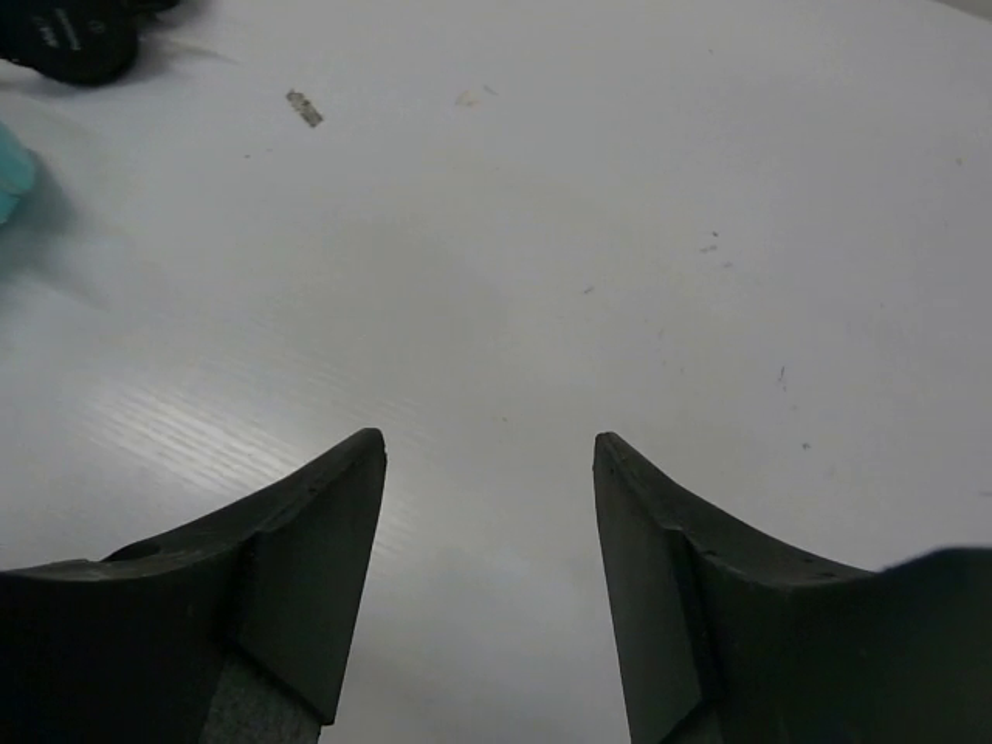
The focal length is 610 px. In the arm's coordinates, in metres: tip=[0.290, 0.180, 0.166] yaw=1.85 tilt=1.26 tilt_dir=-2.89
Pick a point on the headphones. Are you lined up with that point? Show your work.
Headphones: at (81, 42)
Where the gripper would land, going straight down: (475, 529)
Error right in the image: about -0.224 m
Error up in the image: about 0.252 m
Image right, in the arm's axes = (cos(yaw), sin(yaw)) = (cos(1.85), sin(1.85)) = (-0.276, 0.961)
Image up, in the arm's axes = (-sin(yaw), cos(yaw)) = (-0.961, -0.276)
Move = error right * image right + error up * image up = -0.224 * (-0.276, 0.961) + 0.252 * (-0.961, -0.276) = (-0.180, -0.285) m
New position = tip + move = (0.290, 0.180) + (-0.180, -0.285) = (0.110, -0.105) m
Distance to move = sqrt((-0.180)^2 + (-0.285)^2) = 0.337 m
Lined up (within 0.02 m)? 0.337 >= 0.02, so no
